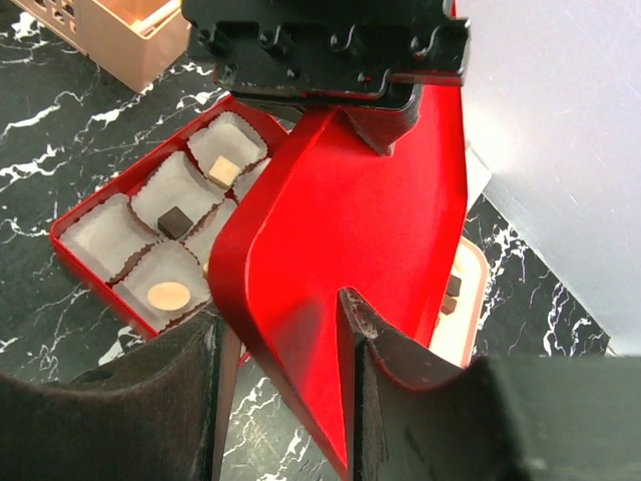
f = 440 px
Seen from the camera, which is farther off, the surface at 473,357 or the surface at 33,106?
surface at 473,357
Who's farther from the camera here, the surface at 221,413 or the surface at 213,108?
surface at 213,108
Is the surface at 370,253 in front of the surface at 210,376, as seen from the camera?
no
What's the depth to the surface at 409,47 in cm? Number only.
10.2
If you stretched a string from the surface at 473,357 straight to the surface at 33,106, how long would it be in cm? Number only.
58.7
How far are the surface at 210,376 and the surface at 221,413 from each other in cm? Number only.
2.1
